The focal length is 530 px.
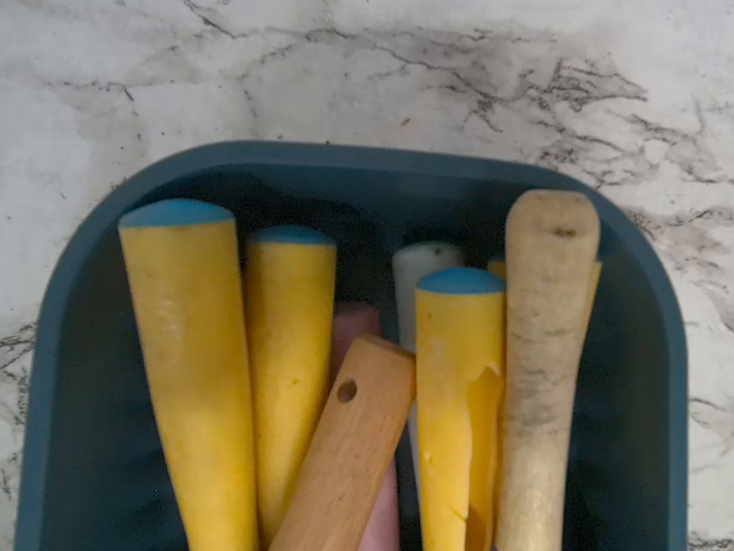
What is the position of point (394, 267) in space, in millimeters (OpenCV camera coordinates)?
(11, -2, 183)

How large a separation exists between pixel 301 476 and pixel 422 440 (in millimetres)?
34

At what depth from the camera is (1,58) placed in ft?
0.710

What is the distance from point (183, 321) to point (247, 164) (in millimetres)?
40

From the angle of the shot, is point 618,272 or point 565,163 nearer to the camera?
point 618,272

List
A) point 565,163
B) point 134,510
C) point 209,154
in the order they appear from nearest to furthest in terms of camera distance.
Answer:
point 209,154 → point 134,510 → point 565,163

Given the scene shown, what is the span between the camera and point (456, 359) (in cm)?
13.5

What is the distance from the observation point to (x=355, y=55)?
0.210 metres

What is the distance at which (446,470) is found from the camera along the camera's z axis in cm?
14.1

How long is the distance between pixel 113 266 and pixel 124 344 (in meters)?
0.025

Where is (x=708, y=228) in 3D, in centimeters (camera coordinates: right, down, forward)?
(14.0, -1.8, 19.9)

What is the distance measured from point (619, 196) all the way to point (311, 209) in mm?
123

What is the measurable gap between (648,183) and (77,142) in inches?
8.53

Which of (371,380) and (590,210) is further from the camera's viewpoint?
(371,380)

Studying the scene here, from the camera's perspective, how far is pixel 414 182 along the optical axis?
146 millimetres

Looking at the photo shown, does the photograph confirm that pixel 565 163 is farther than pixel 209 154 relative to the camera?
Yes

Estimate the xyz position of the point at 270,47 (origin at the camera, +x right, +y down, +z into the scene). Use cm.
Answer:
(-3.4, -8.0, 21.2)

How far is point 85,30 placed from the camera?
0.216 metres

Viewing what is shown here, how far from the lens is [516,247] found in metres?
0.125

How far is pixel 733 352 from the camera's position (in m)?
0.194

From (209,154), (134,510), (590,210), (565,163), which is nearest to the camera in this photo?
(590,210)

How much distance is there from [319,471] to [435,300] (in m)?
0.054

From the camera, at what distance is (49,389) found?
0.455ft
